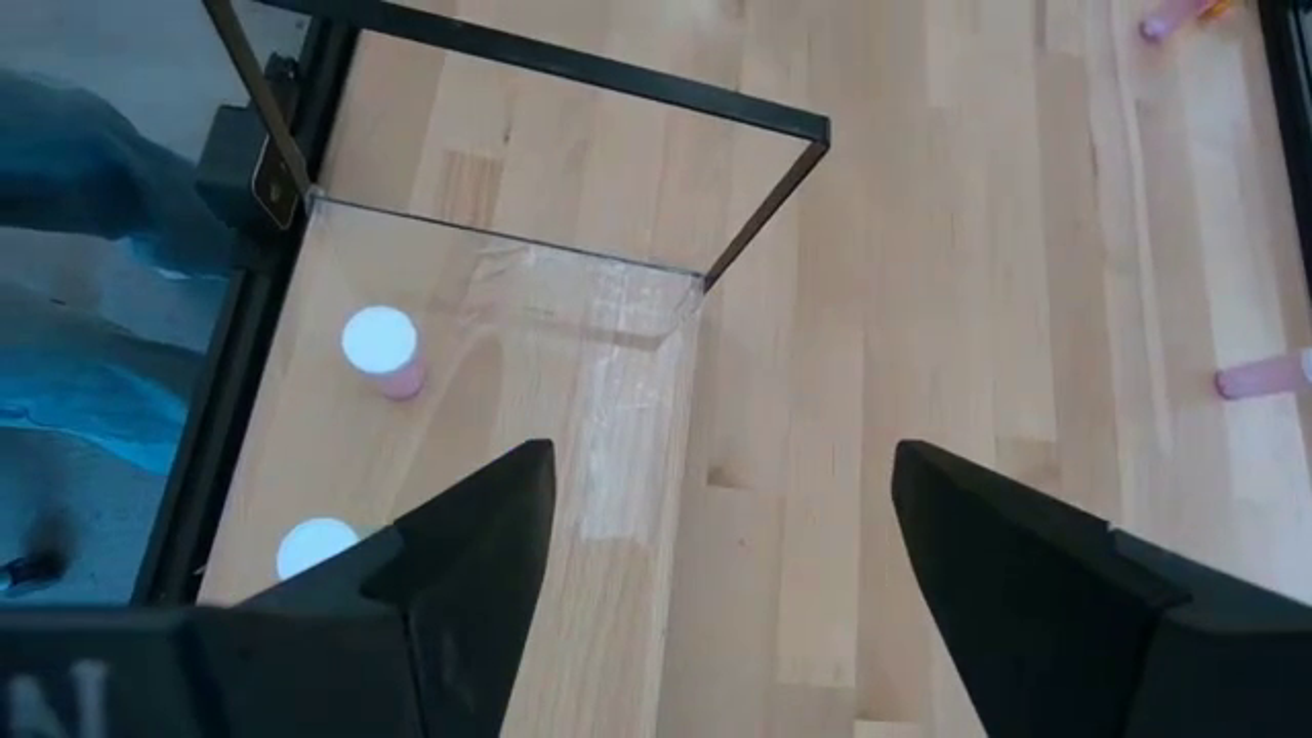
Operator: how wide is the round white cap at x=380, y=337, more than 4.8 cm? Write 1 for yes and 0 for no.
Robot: 0
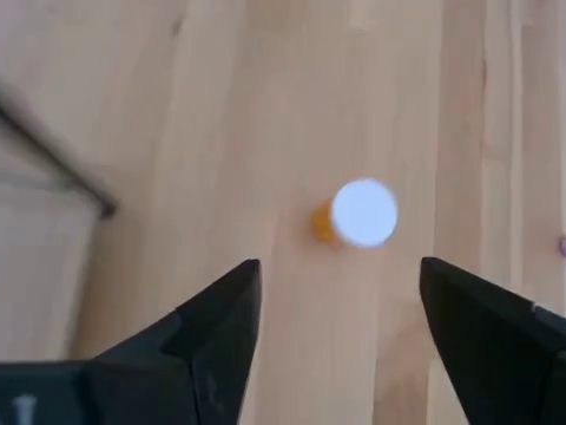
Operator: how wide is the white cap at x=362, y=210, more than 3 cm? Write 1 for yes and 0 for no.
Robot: 1
